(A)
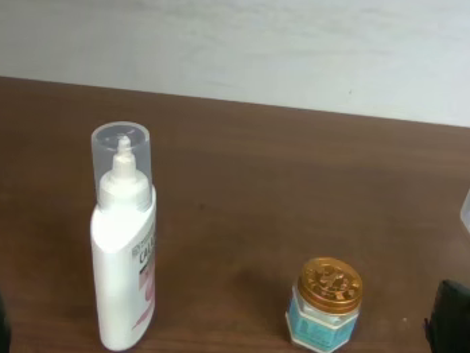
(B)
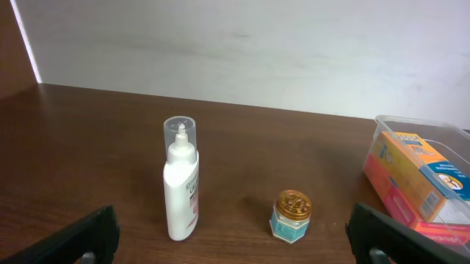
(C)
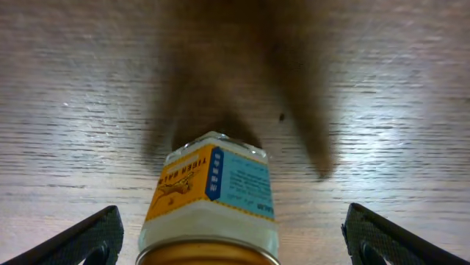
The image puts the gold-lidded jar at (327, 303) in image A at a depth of 0.266 m.
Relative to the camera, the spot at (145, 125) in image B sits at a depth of 0.493 m.
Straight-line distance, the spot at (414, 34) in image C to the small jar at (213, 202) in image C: 0.074 m.
